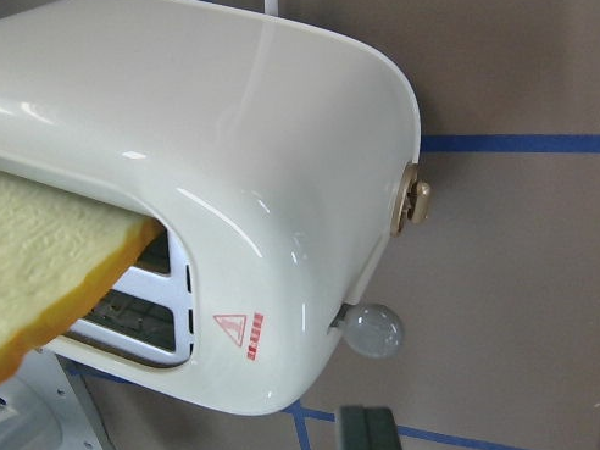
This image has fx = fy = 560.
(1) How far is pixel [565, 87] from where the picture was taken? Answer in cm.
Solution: 27.5 centimetres.
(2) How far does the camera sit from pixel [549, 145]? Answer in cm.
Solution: 29.2 centimetres.
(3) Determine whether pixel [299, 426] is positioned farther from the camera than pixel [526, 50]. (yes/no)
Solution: Yes.
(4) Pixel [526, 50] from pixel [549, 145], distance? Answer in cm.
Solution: 5.2 centimetres.
